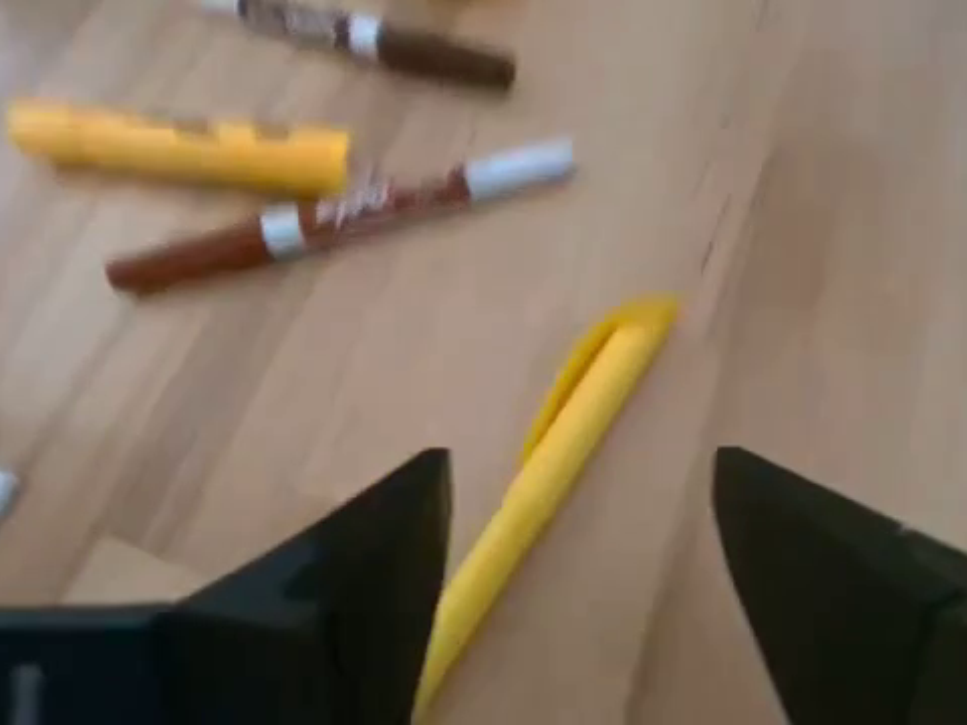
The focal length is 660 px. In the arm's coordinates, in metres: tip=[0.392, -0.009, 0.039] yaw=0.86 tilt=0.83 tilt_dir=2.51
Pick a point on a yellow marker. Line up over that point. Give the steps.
Yellow marker: at (555, 454)
Going straight down, the gripper lands at: (592, 542)
Offset right in the image ≈ -0.007 m
Offset up in the image ≈ 0.018 m
Image right, in the arm's axes = (cos(yaw), sin(yaw)) = (cos(0.86), sin(0.86)) = (0.652, 0.758)
Image up, in the arm's axes = (-sin(yaw), cos(yaw)) = (-0.758, 0.652)
Move = offset right × image right + offset up × image up = -0.007 × (0.652, 0.758) + 0.018 × (-0.758, 0.652) = (-0.018, 0.006) m
Goal = tip + move = (0.392, -0.009) + (-0.018, 0.006) = (0.374, -0.003) m
Distance to move = √((-0.018)² + 0.006²) = 0.019 m
Lined up already (within 0.02 m)? 0.019 < 0.02, so yes
